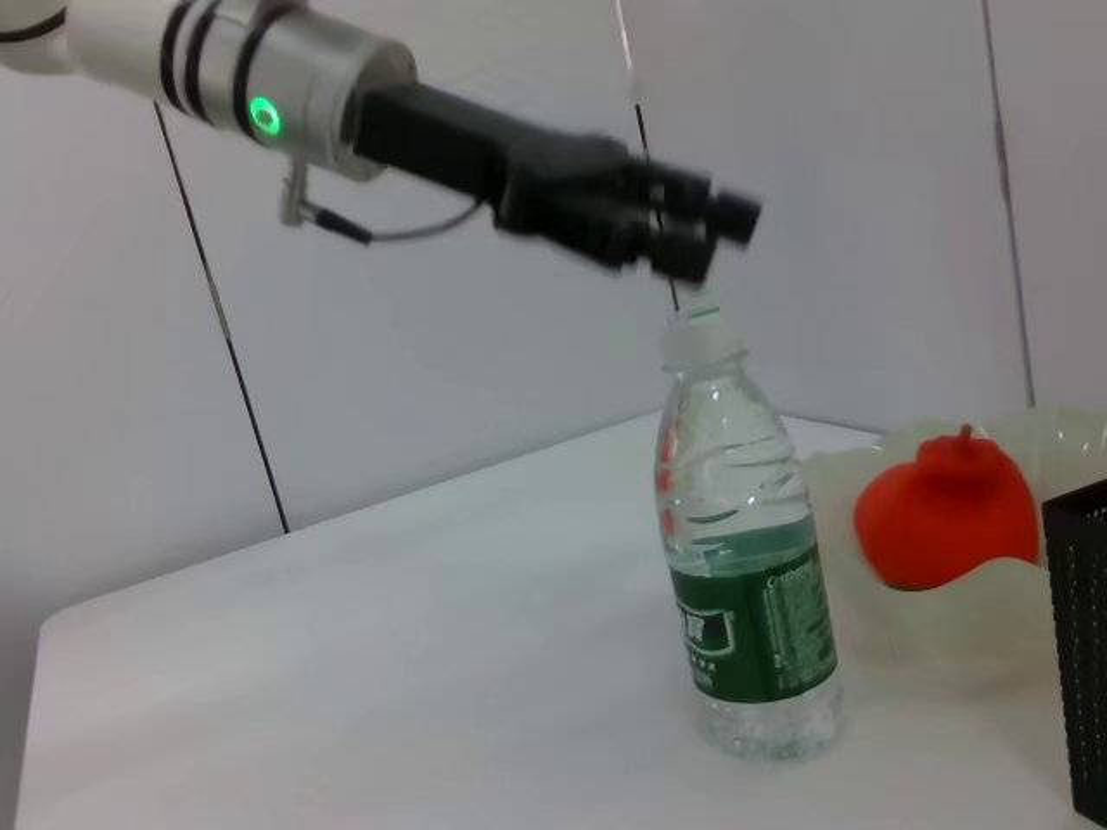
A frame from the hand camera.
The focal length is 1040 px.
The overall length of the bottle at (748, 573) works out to 178 millimetres.
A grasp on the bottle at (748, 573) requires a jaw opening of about 59 millimetres.
